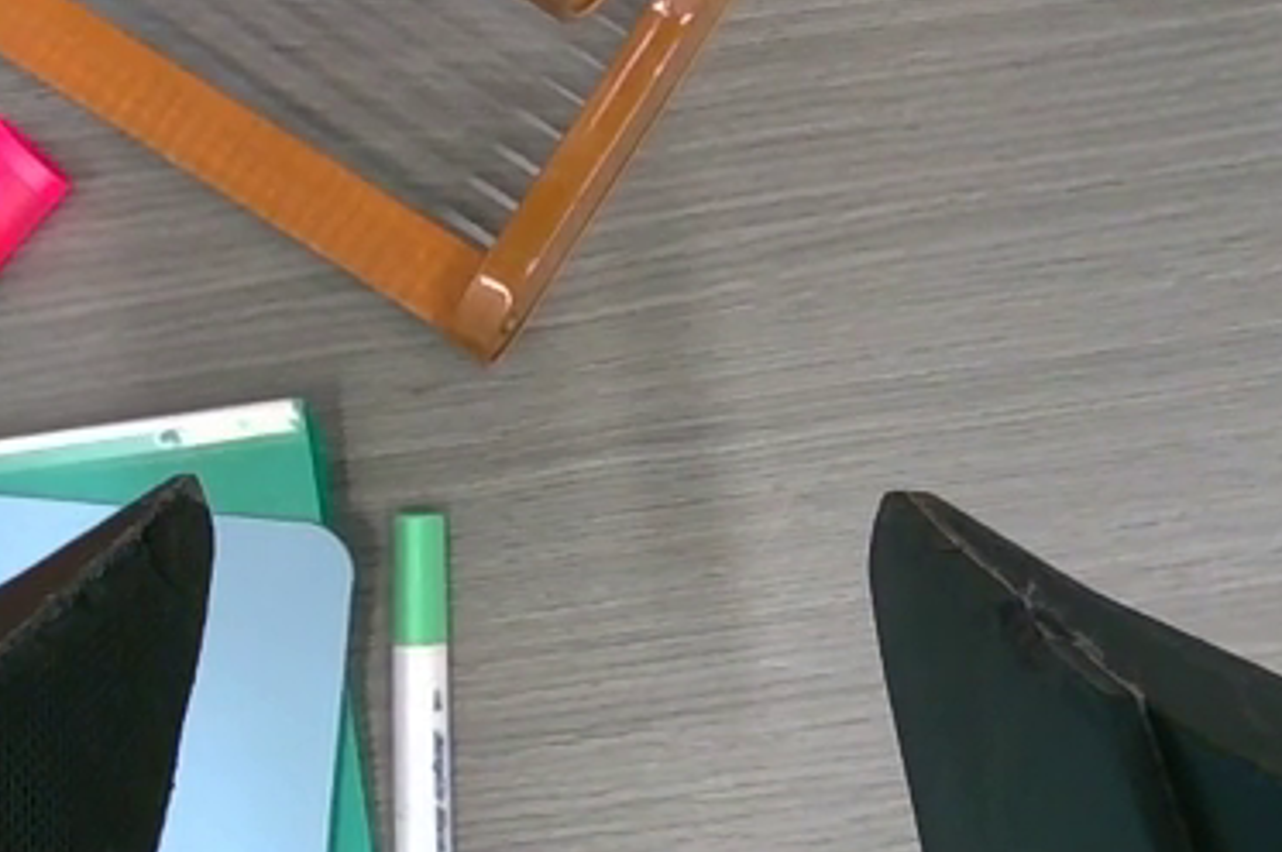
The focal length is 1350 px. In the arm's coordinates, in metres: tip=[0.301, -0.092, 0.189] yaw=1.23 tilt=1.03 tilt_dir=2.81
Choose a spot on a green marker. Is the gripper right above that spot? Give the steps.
Green marker: at (424, 544)
Going straight down, the gripper lands at: (582, 542)
Error right in the image ≈ -0.037 m
Error up in the image ≈ -0.001 m
Image right, in the arm's axes = (cos(yaw), sin(yaw)) = (cos(1.23), sin(1.23)) = (0.334, 0.942)
Image up, in the arm's axes = (-sin(yaw), cos(yaw)) = (-0.942, 0.334)
Move = error right × image right + error up × image up = -0.037 × (0.334, 0.942) + (-0.001) × (-0.942, 0.334) = (-0.011, -0.035) m
Target = tip + move = (0.301, -0.092) + (-0.011, -0.035) = (0.290, -0.127) m
Distance to move = √((-0.011)² + (-0.035)²) = 0.037 m
Lined up (within 0.02 m)? 0.037 ≥ 0.02, so no
